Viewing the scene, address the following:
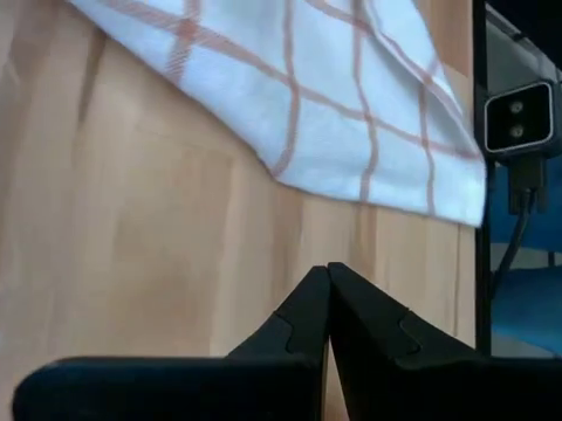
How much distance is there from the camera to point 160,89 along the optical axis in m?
0.16

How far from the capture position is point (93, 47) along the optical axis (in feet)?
0.49

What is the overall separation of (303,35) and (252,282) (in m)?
0.13

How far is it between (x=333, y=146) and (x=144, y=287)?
119 millimetres

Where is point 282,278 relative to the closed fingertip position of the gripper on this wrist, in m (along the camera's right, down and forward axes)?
(-0.014, 0.013, 0.072)

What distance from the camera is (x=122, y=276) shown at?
0.14 meters

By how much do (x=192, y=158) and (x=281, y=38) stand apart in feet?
0.27

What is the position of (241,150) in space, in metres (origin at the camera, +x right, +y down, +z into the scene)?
(-0.018, -0.028, 0.179)

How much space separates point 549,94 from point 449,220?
105 millimetres

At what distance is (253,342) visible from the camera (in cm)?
6.2

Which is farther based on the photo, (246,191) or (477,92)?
(477,92)

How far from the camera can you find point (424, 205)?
0.24 metres

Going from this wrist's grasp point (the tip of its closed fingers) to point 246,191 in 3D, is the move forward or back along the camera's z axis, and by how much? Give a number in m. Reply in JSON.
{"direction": "forward", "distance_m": 0.068}

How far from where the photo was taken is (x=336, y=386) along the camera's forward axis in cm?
18.9

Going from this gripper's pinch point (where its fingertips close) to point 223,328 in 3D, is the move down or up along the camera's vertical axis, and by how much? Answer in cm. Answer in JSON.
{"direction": "down", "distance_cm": 3.0}

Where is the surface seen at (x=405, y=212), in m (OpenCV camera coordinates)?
(0.078, 0.001, 0.234)

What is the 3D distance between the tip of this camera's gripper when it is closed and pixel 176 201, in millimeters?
81

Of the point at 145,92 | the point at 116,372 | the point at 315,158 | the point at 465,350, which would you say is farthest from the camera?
the point at 315,158

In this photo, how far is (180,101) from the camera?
0.17 meters

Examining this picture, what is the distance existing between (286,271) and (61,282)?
93 millimetres

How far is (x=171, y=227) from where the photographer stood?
0.16m

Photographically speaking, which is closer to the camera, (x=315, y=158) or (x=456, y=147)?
(x=315, y=158)

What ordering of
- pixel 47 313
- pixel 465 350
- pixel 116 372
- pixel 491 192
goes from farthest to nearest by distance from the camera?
pixel 491 192 > pixel 47 313 > pixel 465 350 > pixel 116 372

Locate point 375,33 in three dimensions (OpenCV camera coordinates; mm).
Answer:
(59, -111, 234)

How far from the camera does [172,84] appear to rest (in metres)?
0.17

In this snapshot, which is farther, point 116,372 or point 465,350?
point 465,350

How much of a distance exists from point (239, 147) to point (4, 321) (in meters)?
0.11
